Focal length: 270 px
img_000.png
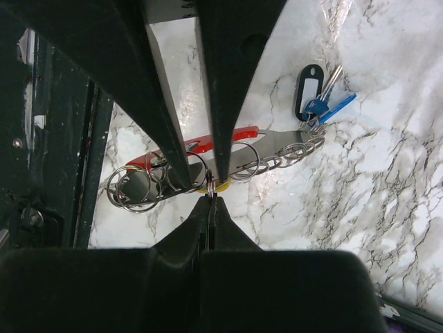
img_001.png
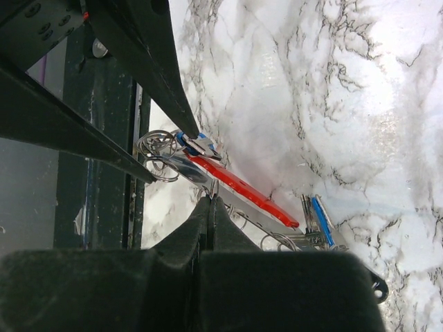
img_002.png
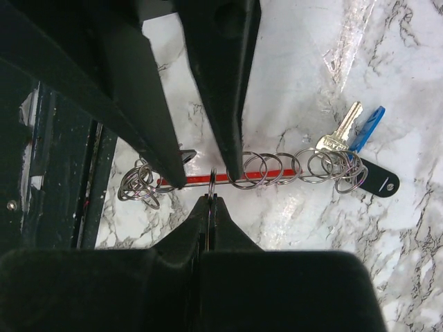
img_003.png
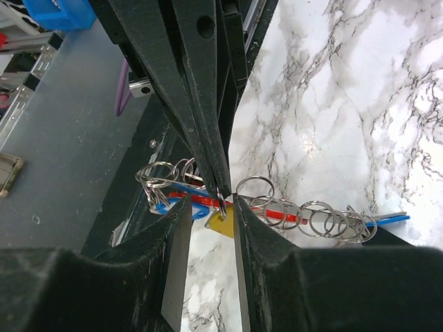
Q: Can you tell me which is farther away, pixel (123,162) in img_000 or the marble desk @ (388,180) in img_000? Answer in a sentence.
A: As for pixel (123,162) in img_000 and the marble desk @ (388,180) in img_000, the farther away is pixel (123,162) in img_000.
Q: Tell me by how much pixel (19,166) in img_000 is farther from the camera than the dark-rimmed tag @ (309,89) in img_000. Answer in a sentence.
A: From the camera, pixel (19,166) in img_000 is more distant than the dark-rimmed tag @ (309,89) in img_000 by 8.7 cm.
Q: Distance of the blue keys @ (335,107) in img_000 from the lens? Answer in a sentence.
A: The range from the camera to the blue keys @ (335,107) in img_000 is 24.1 cm.
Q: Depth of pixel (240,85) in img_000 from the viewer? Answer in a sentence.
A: The distance from the camera to pixel (240,85) in img_000 is 8.9 cm.
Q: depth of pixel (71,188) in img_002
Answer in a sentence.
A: Pixel (71,188) in img_002 has a depth from the camera of 28.6 cm.
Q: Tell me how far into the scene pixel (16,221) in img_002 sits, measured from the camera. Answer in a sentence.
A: Pixel (16,221) in img_002 lies at roughly 30.3 cm from the camera.
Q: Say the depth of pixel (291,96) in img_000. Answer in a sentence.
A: In camera coordinates, pixel (291,96) in img_000 has a depth of 24.6 cm.
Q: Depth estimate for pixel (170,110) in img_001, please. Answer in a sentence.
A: The scene depth at pixel (170,110) in img_001 is 13.7 cm.
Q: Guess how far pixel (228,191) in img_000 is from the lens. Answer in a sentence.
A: Pixel (228,191) in img_000 has a depth from the camera of 29.2 cm.
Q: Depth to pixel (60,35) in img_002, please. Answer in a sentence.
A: From where the picture was taken, pixel (60,35) in img_002 is about 6.5 cm away.
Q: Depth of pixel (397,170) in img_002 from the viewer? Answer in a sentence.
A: Pixel (397,170) in img_002 appears at a camera distance of 21.7 cm.
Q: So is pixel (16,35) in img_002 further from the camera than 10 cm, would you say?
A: No
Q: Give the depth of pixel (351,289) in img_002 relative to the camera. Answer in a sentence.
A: From where the picture was taken, pixel (351,289) in img_002 is about 3.1 cm away.
